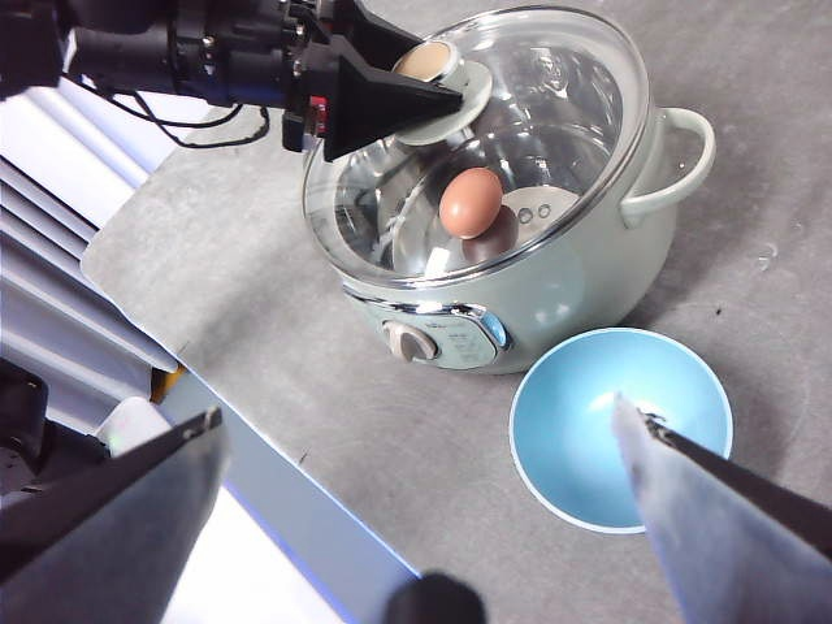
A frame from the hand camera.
Operator: Would a small move of the gripper to the camera's left take it farther from the steamer at (586,281)?
Robot: Yes
Operator: From the camera's point of view, which way should the gripper move to reach the steamer at (586,281), left or right?
Robot: Right
